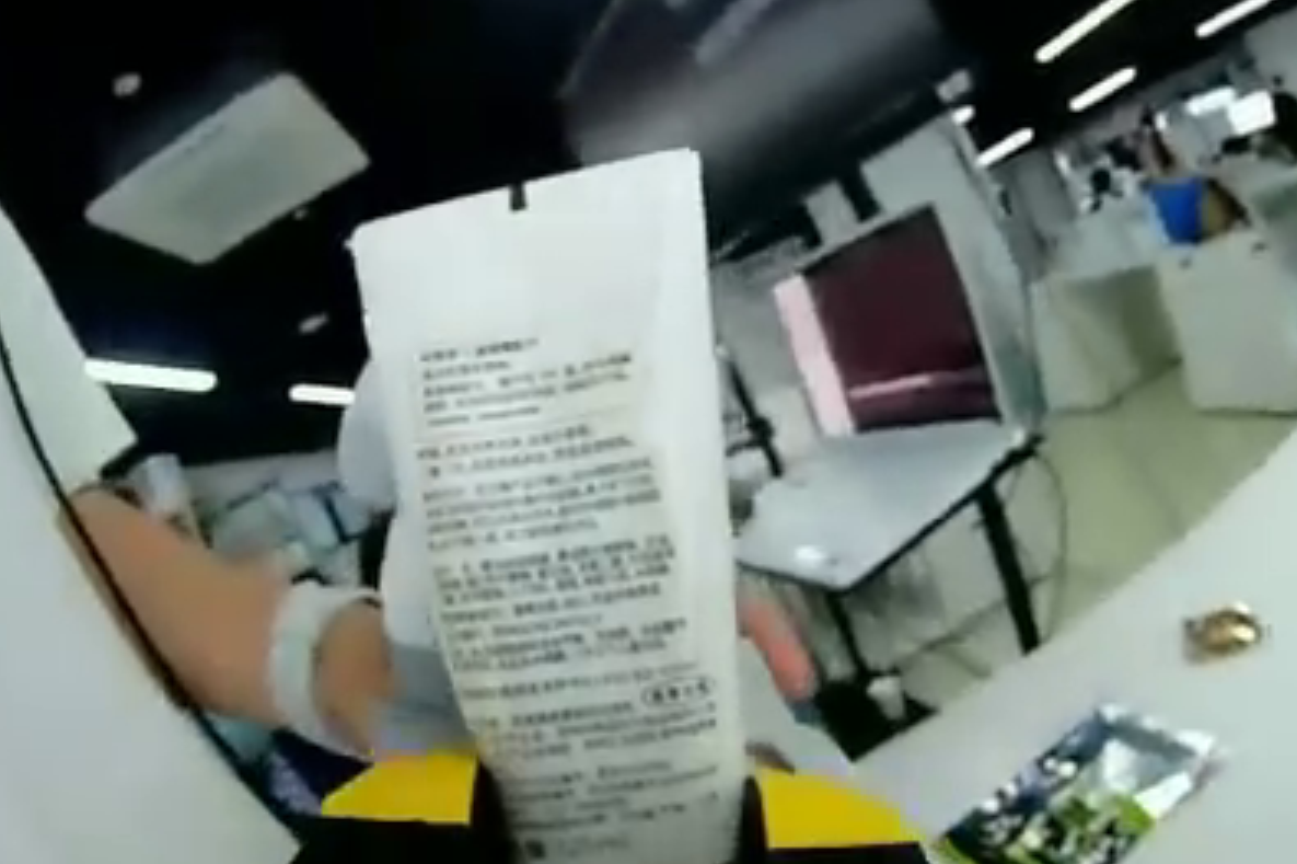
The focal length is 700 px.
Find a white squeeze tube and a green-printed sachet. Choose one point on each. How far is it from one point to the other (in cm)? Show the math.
White squeeze tube: at (572, 576), depth ≈ 8.7 cm
Green-printed sachet: at (1078, 803), depth ≈ 30.0 cm
Gap across the image ≈ 32.5 cm
Depth gap = 30.0 - 8.7 = 21.3 cm
Straight-line distance = √(gap across the image² + depth gap²) = √(32.5² + 21.3²) = 38.9 cm
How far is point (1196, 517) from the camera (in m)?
1.682
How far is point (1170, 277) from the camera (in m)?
2.106
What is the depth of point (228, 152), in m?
2.025
